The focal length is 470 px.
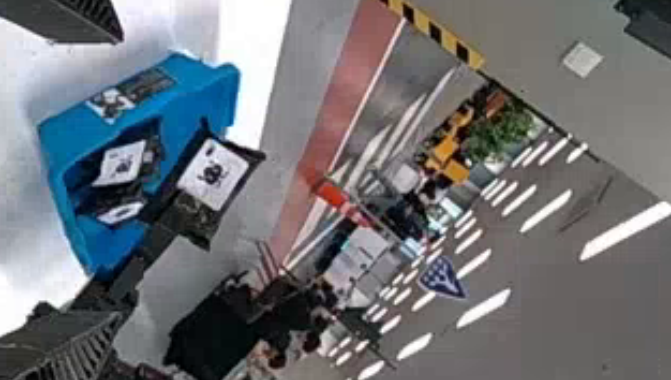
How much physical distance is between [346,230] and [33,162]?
807.1 centimetres

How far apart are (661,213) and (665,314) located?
1.302 m

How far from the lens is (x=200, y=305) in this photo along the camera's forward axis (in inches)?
185.69

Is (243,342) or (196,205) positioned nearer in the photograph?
(196,205)

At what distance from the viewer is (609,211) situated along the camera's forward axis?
17.008ft

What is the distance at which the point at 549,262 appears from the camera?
5385 millimetres

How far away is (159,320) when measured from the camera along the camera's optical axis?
13.664ft

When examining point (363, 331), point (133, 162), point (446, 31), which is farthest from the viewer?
point (363, 331)

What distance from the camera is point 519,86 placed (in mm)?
2484

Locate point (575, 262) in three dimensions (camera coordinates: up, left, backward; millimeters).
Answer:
(-722, -2374, -4877)

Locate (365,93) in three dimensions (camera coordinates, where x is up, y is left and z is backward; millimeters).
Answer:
(896, -267, -4313)

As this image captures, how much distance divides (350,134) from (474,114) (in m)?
6.405

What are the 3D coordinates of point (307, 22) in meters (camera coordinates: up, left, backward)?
(0.907, 0.154, -2.478)

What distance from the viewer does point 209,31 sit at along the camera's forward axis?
545 mm

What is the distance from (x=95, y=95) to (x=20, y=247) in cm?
23.1

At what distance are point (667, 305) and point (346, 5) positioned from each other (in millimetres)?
2941

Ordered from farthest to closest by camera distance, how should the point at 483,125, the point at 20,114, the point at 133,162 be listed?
the point at 483,125, the point at 133,162, the point at 20,114

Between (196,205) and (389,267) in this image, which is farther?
(389,267)

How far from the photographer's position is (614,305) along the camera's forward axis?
387.0cm

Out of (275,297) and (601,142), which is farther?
(275,297)

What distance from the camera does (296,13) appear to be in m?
2.334

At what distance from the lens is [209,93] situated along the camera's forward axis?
55.9 centimetres

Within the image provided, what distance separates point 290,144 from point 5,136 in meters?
3.283
